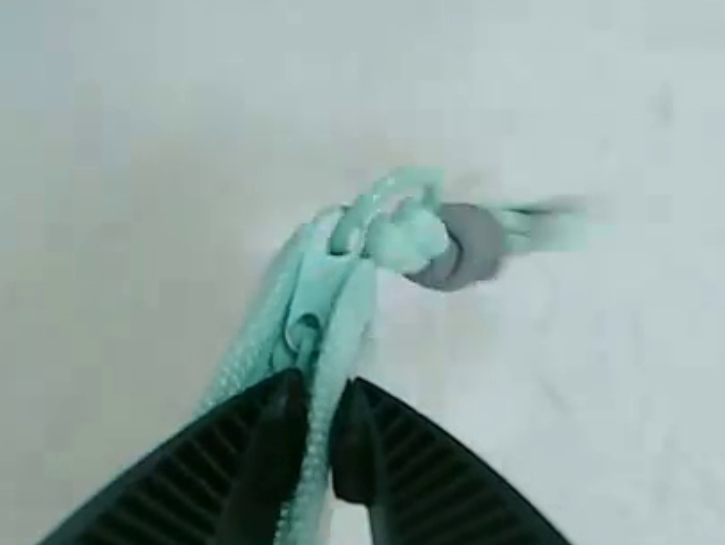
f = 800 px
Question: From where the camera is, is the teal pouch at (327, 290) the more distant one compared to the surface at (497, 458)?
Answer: nope

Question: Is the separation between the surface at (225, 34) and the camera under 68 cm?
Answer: yep

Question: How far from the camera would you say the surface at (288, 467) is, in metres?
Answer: 0.132 m

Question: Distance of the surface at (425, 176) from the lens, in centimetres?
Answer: 31.1 cm

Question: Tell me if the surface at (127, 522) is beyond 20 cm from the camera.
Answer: nope

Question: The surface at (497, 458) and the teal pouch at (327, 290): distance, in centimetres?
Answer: 16.5 cm

